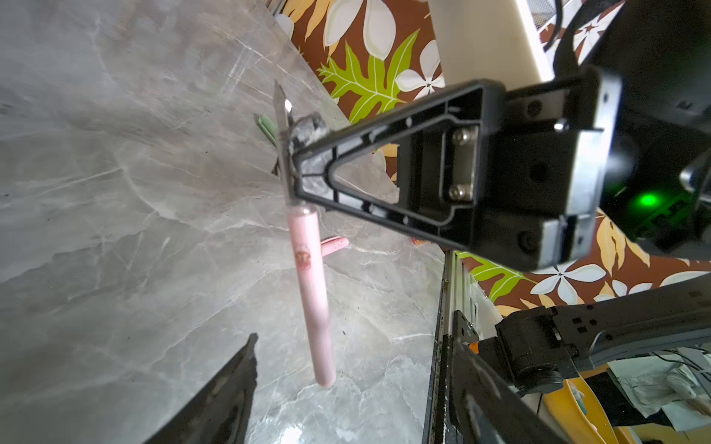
Input: Is it a move to the right to line the TCP up with the pink pen at (302,215)?
Output: No.
Input: Could you estimate how far the pink pen at (302,215) is from the camera? Round it.
Output: 9 cm.
